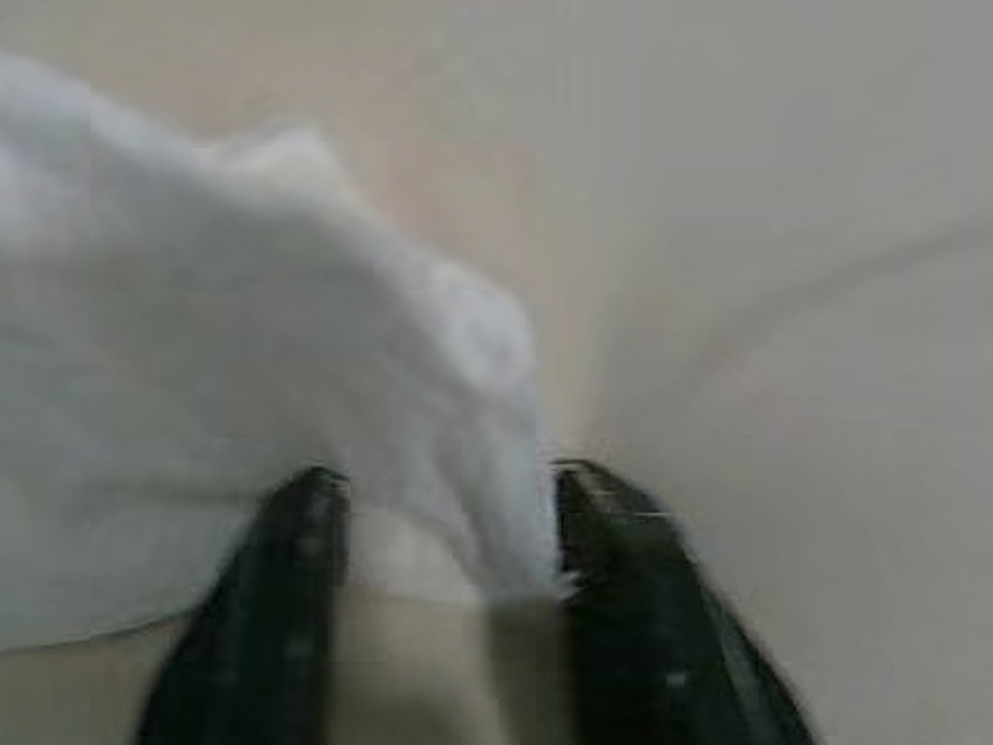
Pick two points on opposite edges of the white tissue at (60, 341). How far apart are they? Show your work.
Actual span ≈ 6.2 cm
Opposite edges: (19, 61), (104, 633)
Span in the image = √((104 - 19)² + (633 - 61)²) = 578 px
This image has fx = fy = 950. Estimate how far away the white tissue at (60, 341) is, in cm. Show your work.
Distance = focal length · actual span / span in the image = 950 · 6.2 / 578 = 10.2 cm
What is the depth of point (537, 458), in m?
0.093
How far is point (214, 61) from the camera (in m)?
0.136
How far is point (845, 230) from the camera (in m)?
0.107
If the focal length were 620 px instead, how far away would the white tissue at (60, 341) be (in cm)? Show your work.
Distance = focal length · actual span / span in the image = 620 · 6.2 / 578 = 6.7 cm
